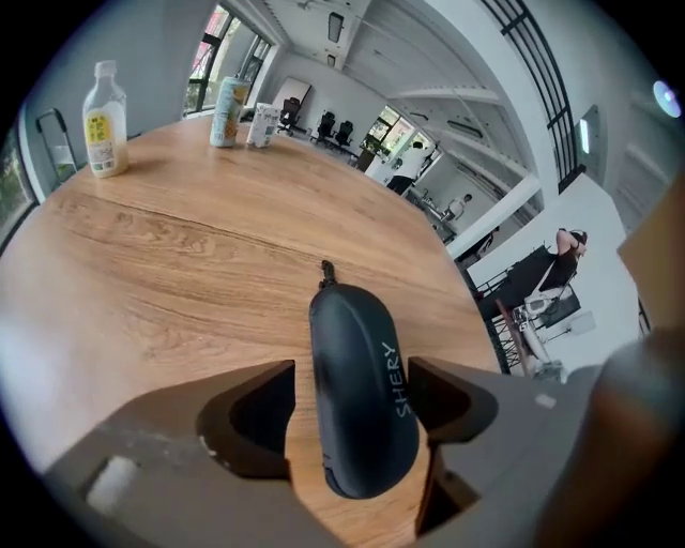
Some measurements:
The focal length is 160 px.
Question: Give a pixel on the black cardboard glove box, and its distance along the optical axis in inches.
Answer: No black cardboard glove box in view

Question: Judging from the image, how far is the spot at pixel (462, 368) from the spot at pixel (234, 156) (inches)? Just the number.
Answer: 17

